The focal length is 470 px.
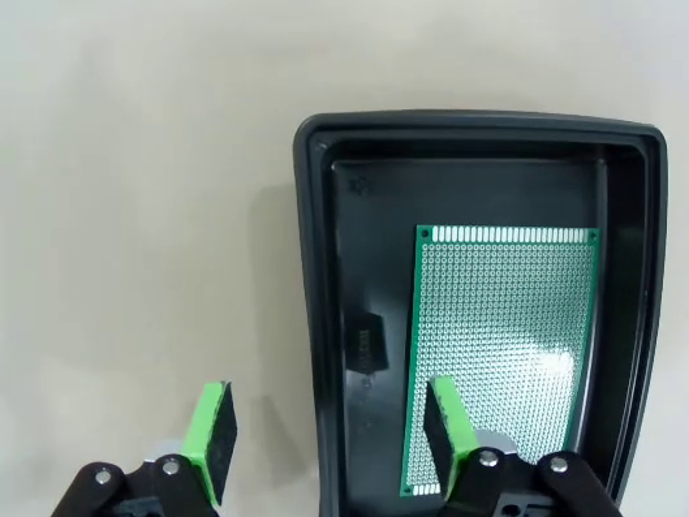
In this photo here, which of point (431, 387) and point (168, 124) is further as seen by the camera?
point (168, 124)

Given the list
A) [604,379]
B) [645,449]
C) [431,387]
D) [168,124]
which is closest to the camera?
[431,387]

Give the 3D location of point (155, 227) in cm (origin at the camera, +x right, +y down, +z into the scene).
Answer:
(-7.0, -1.2, 16.6)

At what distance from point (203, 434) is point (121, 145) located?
0.359ft

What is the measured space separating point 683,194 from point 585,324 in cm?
8.1

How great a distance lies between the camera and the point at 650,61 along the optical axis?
0.169 metres

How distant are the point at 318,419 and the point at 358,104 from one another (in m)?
0.111

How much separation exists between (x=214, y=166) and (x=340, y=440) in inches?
4.42

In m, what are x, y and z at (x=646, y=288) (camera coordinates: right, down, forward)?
(0.119, 0.012, 0.157)

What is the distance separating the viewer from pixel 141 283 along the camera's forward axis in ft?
0.553

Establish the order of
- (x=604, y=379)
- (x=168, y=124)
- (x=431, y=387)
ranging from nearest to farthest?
(x=431, y=387) → (x=168, y=124) → (x=604, y=379)

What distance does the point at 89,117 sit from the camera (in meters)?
0.156

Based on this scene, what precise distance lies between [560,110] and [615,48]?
0.044 m

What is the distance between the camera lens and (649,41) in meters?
0.167

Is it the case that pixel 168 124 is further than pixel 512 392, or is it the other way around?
pixel 512 392

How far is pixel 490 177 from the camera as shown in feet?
0.561

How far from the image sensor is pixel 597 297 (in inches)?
7.18

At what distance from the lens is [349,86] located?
162mm

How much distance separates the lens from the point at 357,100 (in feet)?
0.536

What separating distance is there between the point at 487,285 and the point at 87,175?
161mm

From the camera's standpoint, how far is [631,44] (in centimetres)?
16.7

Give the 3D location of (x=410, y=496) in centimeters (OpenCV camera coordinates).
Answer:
(3.1, 10.8, 19.2)
